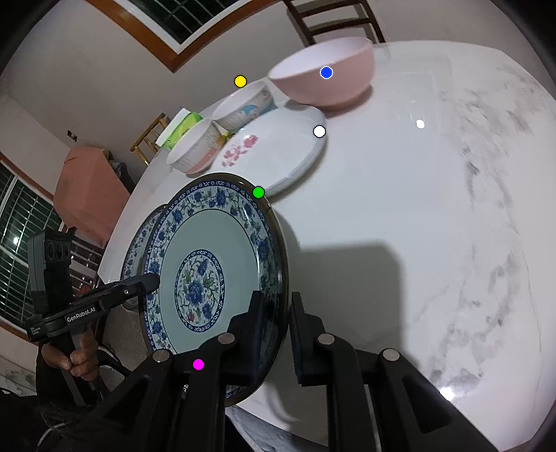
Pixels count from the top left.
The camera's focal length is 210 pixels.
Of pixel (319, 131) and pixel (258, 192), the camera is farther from pixel (319, 131).
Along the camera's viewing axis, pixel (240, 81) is 99.5 cm out.
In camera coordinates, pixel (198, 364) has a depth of 6.3 cm.
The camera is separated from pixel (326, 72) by 16.7 cm.
